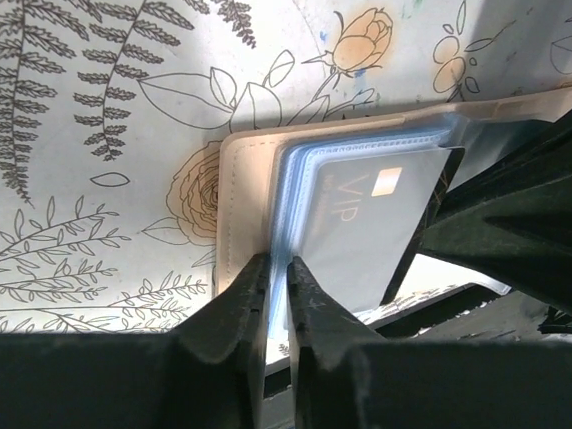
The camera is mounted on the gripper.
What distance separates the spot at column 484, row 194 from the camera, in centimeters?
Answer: about 14.5 centimeters
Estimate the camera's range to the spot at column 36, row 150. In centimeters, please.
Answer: about 9.8 centimeters
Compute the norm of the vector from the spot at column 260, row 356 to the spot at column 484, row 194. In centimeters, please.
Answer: about 9.2 centimeters
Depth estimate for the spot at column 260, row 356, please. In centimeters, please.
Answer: about 10.9 centimeters
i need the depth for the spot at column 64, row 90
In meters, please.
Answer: about 0.093 meters
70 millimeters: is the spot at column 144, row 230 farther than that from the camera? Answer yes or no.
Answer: yes
